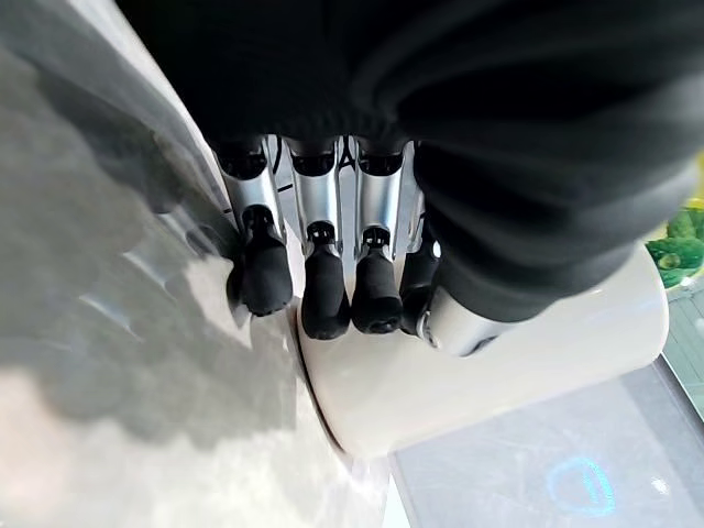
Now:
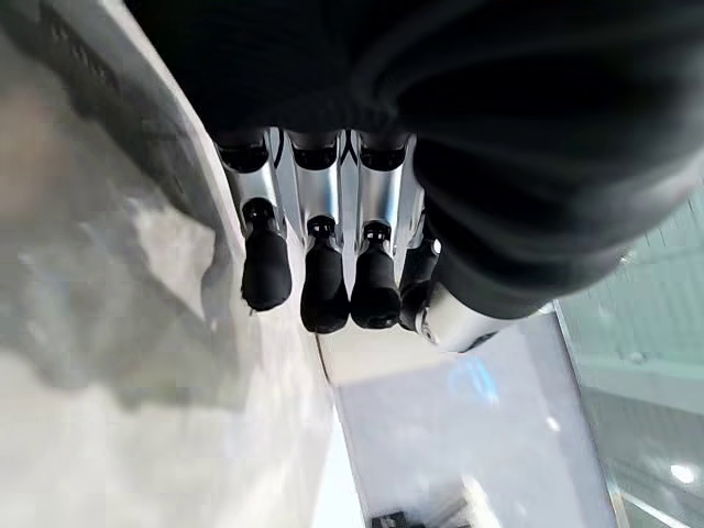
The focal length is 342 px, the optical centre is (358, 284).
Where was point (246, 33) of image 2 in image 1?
on the gripper
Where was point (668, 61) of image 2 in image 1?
on the gripper
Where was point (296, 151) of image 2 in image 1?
on the gripper
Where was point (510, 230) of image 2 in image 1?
on the gripper
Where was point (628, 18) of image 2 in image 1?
on the gripper
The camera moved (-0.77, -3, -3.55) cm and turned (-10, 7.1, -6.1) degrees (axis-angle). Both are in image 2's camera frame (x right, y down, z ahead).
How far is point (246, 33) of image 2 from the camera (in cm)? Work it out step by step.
Match in image 1: it moves with the camera, so can't triangulate
Depth ~ 5.2 cm
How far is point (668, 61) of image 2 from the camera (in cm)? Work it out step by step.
Match in image 1: it moves with the camera, so can't triangulate
Depth ~ 3.6 cm
